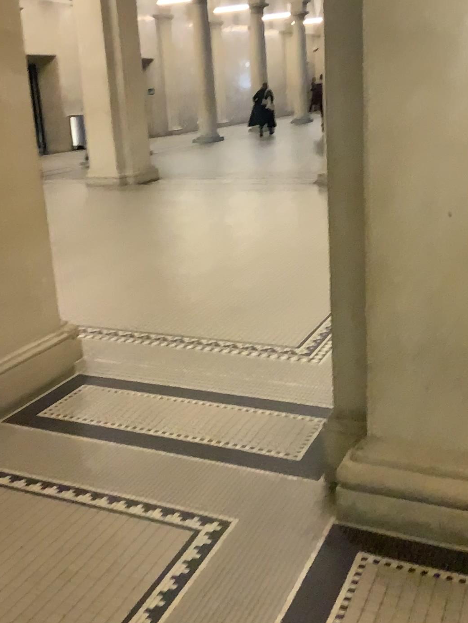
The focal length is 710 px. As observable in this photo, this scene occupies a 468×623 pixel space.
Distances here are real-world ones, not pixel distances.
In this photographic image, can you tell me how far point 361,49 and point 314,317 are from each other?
2655 mm

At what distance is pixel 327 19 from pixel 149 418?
6.60 ft

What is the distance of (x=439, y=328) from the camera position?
91.0 inches

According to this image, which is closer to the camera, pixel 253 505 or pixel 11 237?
pixel 253 505

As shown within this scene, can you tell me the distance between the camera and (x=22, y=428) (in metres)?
3.44

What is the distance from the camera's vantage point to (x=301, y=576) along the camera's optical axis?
2315 millimetres

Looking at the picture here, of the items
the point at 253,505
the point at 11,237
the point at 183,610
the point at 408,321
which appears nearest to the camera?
the point at 183,610

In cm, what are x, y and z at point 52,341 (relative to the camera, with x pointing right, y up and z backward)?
(-100, -16, -393)

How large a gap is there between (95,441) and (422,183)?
1897 millimetres

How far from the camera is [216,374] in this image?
13.0ft

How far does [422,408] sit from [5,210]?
87.6 inches

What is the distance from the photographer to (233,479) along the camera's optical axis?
2913mm

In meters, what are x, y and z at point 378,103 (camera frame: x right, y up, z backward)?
(0.45, 0.65, -2.18)

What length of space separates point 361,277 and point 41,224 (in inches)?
79.2

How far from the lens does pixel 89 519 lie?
269cm

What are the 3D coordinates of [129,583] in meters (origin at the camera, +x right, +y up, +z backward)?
(-0.33, -0.86, -2.34)

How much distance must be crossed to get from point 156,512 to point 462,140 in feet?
5.57

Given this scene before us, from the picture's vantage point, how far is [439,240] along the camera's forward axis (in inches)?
87.6

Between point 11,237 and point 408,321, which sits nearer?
point 408,321

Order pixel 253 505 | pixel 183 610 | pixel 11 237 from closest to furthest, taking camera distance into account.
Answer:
pixel 183 610 → pixel 253 505 → pixel 11 237

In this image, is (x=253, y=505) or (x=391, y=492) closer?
(x=391, y=492)

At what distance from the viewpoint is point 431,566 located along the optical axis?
7.67ft

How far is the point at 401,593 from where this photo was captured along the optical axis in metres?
2.23
